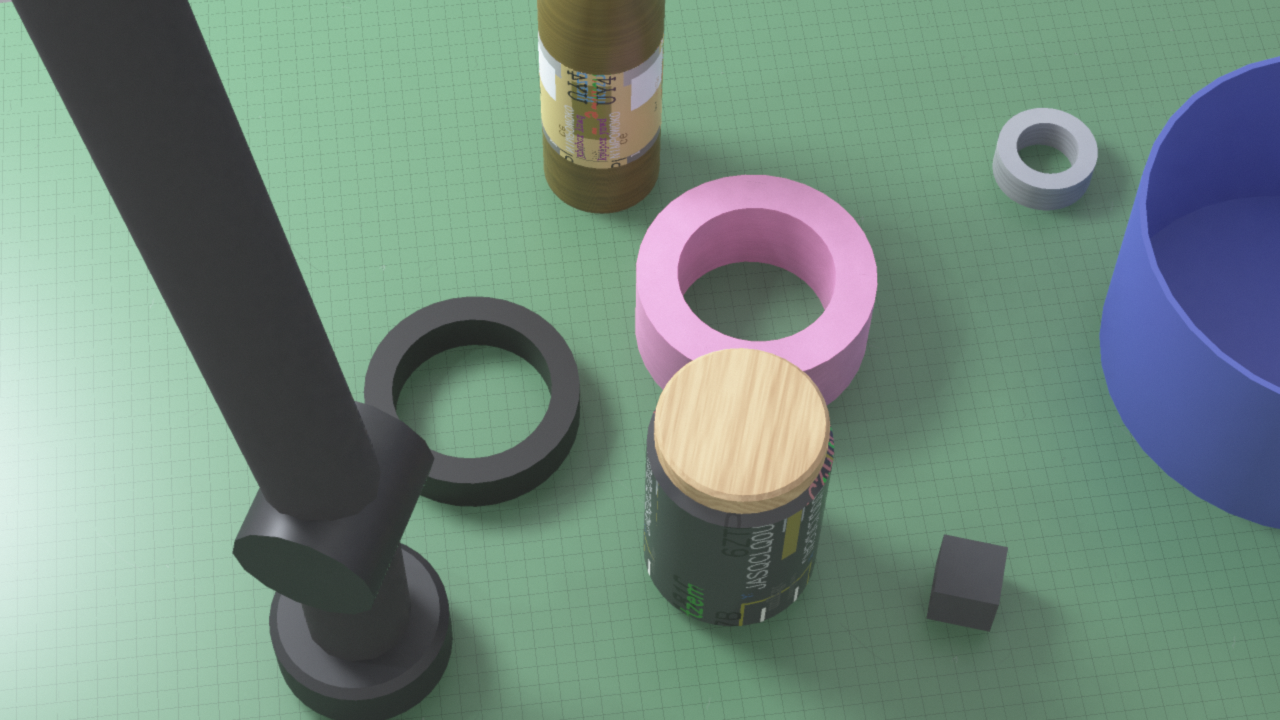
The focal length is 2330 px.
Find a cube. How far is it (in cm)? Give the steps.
Location: (967, 583)
Opposite edges: (959, 625), (976, 541)
Size in pixels = sqrt((976 - 959)^2 + (625 - 541)^2) = 86 px
Physical size ≈ 4.0 cm
Distance from the camera = focal length * physical size / size in pixels = 2330 * 4.0 / 86 = 108.4 cm
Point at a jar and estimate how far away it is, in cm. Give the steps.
Location: (736, 486)
Opposite edges: (645, 484), (827, 490)
Size in pixels = sqrt((827 - 645)^2 + (490 - 484)^2) = 182 px
Physical size ≈ 7.8 cm
Distance from the camera = focal length * physical size / size in pixels = 2330 * 7.8 / 182 = 99.9 cm
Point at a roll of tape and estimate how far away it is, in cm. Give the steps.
Location: (1053, 135)
Opposite edges: (1032, 208), (1057, 110)
Size in pixels = sqrt((1057 - 1032)^2 + (208 - 110)^2) = 101 px
Physical size ≈ 5.5 cm
Distance from the camera = focal length * physical size / size in pixels = 2330 * 5.5 / 101 = 126.9 cm
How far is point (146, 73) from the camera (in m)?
0.688
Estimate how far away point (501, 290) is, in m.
1.162
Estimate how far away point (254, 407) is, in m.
0.837
